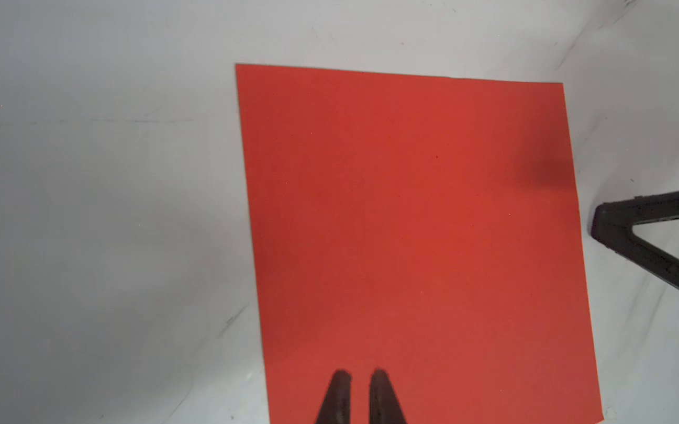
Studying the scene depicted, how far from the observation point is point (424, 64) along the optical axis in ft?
0.568

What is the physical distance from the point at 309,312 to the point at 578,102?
213mm

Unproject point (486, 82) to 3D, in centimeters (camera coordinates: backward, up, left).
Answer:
(-18.9, 6.8, -8.3)

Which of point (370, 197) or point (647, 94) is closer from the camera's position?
point (370, 197)

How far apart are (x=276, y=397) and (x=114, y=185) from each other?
0.093 metres

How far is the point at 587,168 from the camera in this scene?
22.0 cm

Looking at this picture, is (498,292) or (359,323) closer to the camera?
(359,323)

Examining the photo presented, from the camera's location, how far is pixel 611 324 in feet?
0.727

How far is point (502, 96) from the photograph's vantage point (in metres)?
0.193

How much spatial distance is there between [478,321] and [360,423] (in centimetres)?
7.5

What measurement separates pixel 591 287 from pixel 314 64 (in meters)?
0.210

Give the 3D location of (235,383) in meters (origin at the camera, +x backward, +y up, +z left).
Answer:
(-0.136, -0.059, 0.038)

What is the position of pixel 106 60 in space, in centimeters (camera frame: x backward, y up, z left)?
(-12.3, 4.8, 7.9)

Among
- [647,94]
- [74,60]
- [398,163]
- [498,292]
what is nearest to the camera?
[74,60]

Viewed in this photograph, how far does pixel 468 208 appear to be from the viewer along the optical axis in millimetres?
181

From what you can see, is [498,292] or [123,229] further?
[498,292]

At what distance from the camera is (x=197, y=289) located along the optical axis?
5.18 inches

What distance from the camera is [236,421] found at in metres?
0.135

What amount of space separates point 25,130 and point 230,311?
0.084 metres

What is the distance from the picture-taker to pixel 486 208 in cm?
18.5

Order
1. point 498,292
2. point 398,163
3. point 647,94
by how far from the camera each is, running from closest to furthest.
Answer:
point 398,163 → point 498,292 → point 647,94

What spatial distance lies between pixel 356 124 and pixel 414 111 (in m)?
0.033

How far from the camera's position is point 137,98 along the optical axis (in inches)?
4.96
